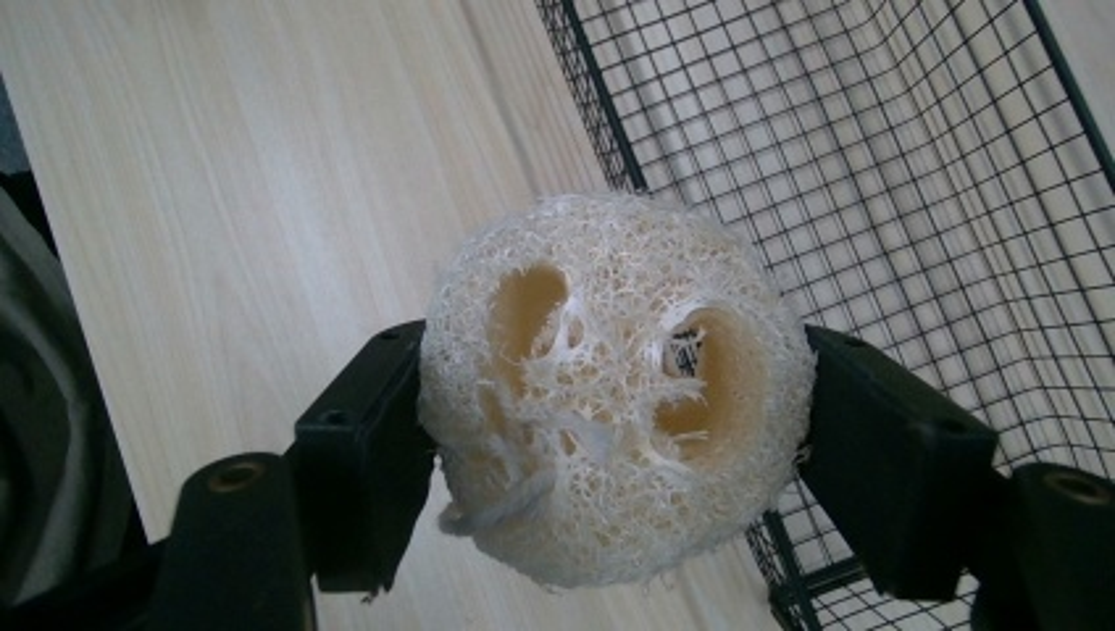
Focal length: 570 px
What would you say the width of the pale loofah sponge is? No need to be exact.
0.06 m

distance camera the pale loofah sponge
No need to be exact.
0.08 m

